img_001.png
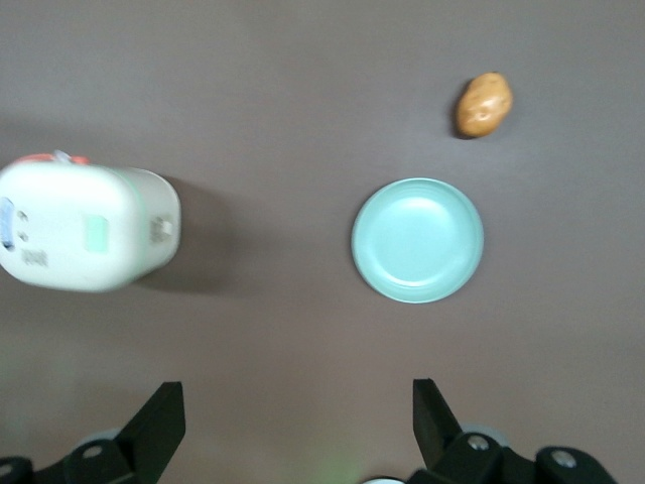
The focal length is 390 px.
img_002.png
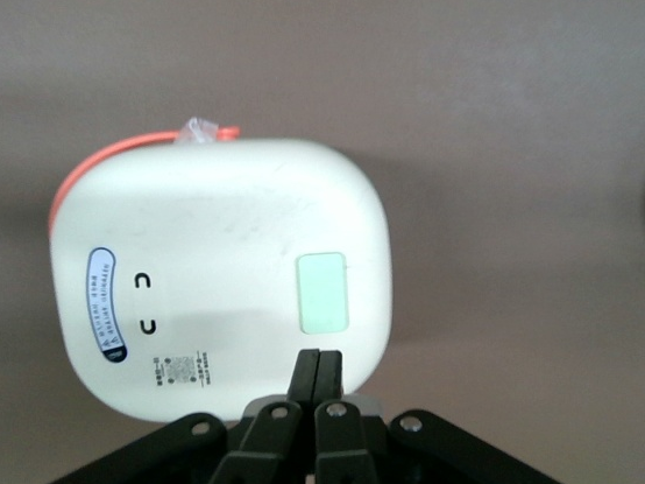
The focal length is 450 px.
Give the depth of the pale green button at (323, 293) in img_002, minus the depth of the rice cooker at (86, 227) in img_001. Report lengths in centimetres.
-23.2 cm

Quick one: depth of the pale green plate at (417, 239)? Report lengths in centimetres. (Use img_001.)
approx. 60.8 cm

